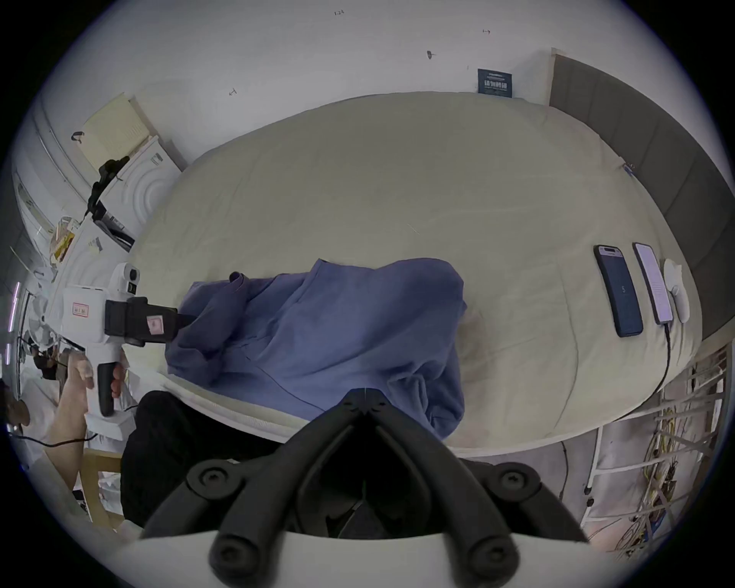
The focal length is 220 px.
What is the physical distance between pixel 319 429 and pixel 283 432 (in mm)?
227

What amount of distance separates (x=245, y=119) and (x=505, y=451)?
154.1cm

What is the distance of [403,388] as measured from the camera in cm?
16.5

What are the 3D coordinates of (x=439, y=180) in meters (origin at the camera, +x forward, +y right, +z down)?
(0.319, 0.120, -0.190)

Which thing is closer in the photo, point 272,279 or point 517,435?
point 517,435

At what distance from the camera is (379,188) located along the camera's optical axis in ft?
1.101

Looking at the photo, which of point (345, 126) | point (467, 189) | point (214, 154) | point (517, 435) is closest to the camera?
point (517, 435)

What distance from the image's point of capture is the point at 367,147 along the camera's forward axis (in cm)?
41.1

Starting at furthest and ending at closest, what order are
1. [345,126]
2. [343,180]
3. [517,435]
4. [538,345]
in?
[345,126] → [343,180] → [538,345] → [517,435]

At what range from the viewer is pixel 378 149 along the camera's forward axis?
39.8cm

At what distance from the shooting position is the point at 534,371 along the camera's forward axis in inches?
7.01

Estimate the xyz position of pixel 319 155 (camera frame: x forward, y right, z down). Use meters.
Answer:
(0.437, -0.112, -0.328)

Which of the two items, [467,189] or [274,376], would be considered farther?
[467,189]

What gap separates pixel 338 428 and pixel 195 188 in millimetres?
953

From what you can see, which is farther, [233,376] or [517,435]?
[233,376]

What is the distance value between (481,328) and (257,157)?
742mm

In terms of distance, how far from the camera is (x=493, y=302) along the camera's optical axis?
0.722ft

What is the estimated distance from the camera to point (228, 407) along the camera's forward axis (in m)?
0.256

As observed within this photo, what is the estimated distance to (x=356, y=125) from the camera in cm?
49.9

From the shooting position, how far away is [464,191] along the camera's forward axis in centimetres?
29.9

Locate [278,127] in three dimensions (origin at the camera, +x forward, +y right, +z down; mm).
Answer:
(713, -390, -728)

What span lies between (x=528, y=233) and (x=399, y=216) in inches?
7.53

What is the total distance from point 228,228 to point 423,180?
39.3cm
